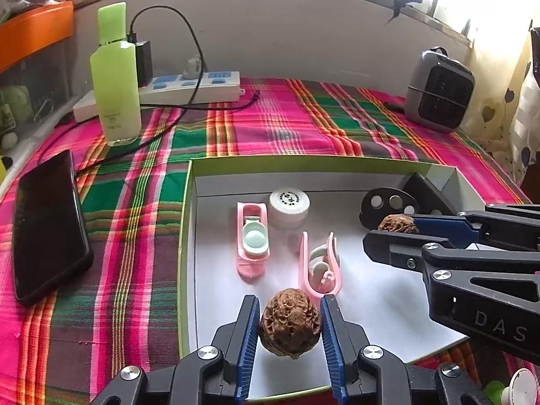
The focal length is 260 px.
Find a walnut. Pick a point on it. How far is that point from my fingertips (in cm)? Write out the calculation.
Where the fingertips would meet: at (288, 304), depth ≈ 13.1 cm
Walnut: at (291, 323), depth ≈ 10.0 cm
Ahead = object depth - fingertip depth = 10.0 - 13.1 = -3.1 cm
Right of the fingertips ≈ 0.1 cm
Down from the fingertips ≈ 0.0 cm
Straight-line distance = sqrt(ahead^2 + right^2 + down^2) = sqrt((-3.1)^2 + 0.1^2 + 0.0^2) = 3.1 cm
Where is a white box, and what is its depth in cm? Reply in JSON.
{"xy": [373, 300], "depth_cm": 15.2}
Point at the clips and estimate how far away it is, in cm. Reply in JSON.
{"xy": [251, 240], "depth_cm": 14.1}
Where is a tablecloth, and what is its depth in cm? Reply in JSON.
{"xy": [271, 117], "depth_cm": 28.6}
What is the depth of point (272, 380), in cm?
11.5
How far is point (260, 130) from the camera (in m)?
0.26
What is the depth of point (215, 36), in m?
0.38
